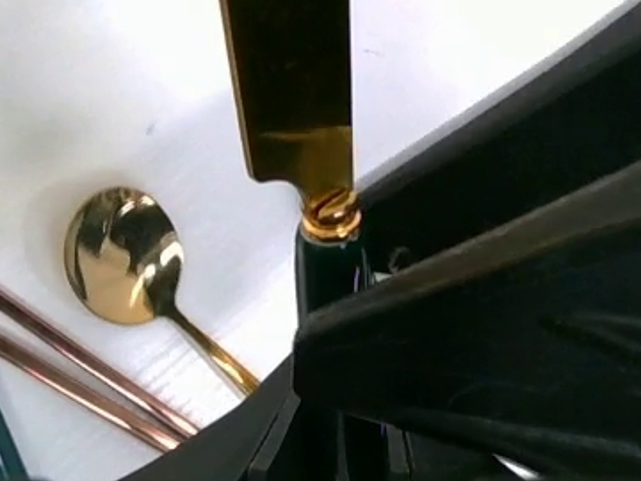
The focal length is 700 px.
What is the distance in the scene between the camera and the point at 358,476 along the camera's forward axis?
0.114 m

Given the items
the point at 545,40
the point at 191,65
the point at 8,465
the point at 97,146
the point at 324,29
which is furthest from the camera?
the point at 545,40

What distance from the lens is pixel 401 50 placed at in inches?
12.34

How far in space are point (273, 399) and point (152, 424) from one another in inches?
5.45

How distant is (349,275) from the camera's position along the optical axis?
0.320 ft

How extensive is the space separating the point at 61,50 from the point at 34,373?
9.8cm

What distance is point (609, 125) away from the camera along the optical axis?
9.2 cm

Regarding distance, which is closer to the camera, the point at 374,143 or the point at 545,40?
the point at 374,143

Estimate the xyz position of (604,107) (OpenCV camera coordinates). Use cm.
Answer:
(3.7, -1.7, 9.1)

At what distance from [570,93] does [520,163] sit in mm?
11

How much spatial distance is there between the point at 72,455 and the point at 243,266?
0.283 ft

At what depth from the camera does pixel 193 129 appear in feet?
0.820

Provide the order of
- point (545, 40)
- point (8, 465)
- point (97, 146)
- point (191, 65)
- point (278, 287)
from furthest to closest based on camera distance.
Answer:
1. point (545, 40)
2. point (278, 287)
3. point (191, 65)
4. point (97, 146)
5. point (8, 465)

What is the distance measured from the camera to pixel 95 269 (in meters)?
0.215

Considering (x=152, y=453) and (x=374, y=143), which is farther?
(x=374, y=143)

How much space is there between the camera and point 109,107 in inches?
9.14

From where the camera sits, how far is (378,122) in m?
0.305

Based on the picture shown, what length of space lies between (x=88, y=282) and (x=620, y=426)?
6.72 inches

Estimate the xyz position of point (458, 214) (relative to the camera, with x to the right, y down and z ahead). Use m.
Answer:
(0.020, -0.004, 0.102)

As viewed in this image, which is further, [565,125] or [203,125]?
[203,125]

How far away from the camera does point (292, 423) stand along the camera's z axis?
0.103 meters

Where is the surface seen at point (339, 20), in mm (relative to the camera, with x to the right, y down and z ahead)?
(2, -24, 78)

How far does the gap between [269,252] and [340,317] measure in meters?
0.185
